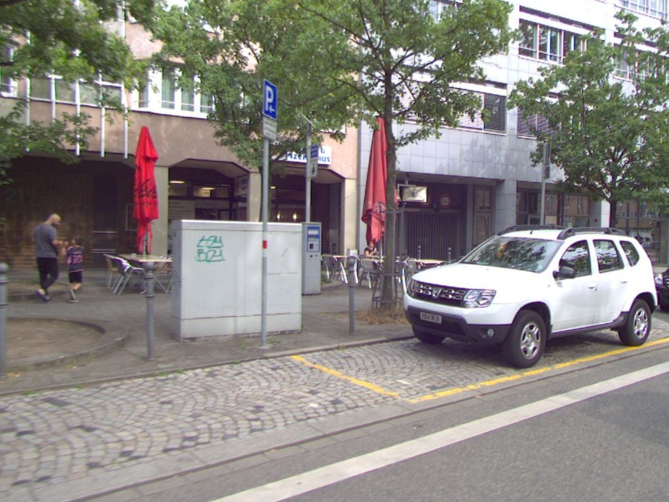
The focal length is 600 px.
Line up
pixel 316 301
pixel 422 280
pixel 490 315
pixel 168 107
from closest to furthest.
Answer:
pixel 490 315 → pixel 422 280 → pixel 316 301 → pixel 168 107

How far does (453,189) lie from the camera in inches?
1099

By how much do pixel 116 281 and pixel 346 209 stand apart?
8791mm

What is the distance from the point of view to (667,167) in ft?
64.5

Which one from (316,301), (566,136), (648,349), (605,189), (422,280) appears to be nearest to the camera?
(422,280)

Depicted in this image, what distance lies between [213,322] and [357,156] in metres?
14.6

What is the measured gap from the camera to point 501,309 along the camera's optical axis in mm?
6886

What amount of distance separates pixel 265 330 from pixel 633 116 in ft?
51.9

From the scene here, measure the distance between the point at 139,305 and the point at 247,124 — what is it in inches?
261

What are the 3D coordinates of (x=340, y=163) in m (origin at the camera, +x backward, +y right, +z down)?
(-21.37, 0.21, -2.99)

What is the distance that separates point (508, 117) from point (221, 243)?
19.6 meters

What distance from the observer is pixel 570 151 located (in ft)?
65.0

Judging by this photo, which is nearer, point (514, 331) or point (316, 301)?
point (514, 331)

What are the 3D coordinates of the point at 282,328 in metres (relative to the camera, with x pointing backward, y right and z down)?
(-8.40, -0.72, 1.03)

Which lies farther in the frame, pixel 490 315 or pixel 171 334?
pixel 171 334

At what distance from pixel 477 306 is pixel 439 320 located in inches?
23.1

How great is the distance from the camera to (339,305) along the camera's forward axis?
11663mm

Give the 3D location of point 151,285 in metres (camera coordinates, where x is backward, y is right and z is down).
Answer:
(-6.65, -1.99, 0.36)

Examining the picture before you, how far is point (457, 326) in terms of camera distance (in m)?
7.22

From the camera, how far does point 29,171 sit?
19201mm

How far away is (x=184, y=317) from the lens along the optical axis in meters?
7.76

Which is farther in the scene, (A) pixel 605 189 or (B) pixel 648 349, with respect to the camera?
(A) pixel 605 189

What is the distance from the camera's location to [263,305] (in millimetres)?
8140
